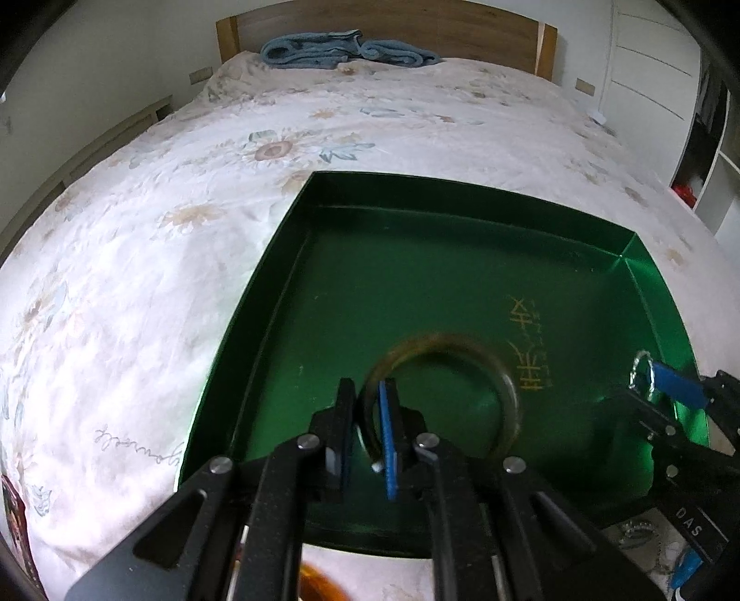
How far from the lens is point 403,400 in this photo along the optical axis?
4.92 inches

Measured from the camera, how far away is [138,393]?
0.12m

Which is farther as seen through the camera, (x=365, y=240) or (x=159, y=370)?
(x=365, y=240)

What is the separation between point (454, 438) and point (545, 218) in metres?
0.19

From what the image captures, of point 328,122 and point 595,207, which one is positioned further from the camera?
point 328,122

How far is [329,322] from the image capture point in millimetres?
154

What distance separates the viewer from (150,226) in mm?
225

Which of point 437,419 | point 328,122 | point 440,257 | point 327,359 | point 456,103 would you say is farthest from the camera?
point 456,103

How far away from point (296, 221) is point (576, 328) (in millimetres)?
195

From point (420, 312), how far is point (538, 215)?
0.14m

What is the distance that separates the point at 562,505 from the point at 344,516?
8.5cm

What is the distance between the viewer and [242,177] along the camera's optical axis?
0.27m

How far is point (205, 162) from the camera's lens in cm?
31.6

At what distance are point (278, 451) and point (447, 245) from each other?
169mm

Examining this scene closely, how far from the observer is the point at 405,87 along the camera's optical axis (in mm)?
627

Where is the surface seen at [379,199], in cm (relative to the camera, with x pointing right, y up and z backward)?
(1.0, 8.6, -20.7)

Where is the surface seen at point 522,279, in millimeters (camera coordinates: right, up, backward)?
(106, 21, -171)

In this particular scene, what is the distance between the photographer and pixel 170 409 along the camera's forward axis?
119mm

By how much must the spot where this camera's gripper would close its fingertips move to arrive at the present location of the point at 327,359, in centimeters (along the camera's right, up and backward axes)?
(-2.0, 1.1, -1.0)

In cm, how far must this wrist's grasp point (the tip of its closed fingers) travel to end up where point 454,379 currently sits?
4.2

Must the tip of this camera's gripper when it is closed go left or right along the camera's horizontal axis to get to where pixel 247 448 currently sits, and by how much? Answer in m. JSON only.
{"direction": "left", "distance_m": 0.055}

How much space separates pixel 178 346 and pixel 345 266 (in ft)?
0.38

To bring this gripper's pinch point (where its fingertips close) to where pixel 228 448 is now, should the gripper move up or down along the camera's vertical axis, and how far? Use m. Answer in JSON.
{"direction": "down", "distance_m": 0.028}

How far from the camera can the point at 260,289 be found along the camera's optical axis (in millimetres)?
138

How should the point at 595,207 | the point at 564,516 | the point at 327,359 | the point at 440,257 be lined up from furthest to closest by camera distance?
the point at 595,207 → the point at 440,257 → the point at 327,359 → the point at 564,516

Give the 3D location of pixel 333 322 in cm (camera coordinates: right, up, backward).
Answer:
(-1.8, -0.6, -15.4)

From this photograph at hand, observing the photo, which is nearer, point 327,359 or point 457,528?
point 457,528
